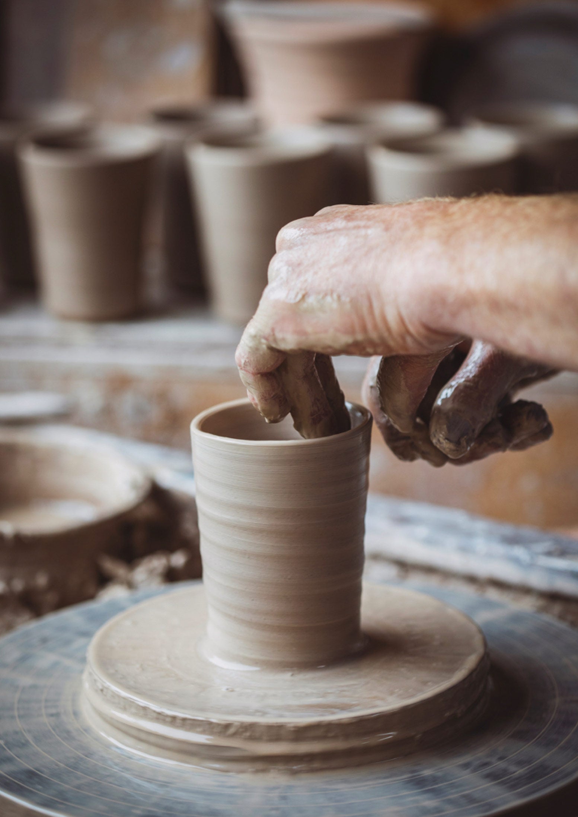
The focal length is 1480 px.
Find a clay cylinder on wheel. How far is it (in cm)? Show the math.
Pixel: (279, 537)
Edge pixels: (247, 402), (289, 667)
Size in the image = sqrt((289 - 247)**2 + (667 - 402)**2) = 268 px
Actual size ~ 13.0 cm
Distance from the camera = focal length * actual size / size in the image = 1480 * 13.0 / 268 = 71.8 cm
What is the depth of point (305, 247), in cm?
66.4
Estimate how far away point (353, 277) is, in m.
0.642
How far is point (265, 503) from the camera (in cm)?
70.4
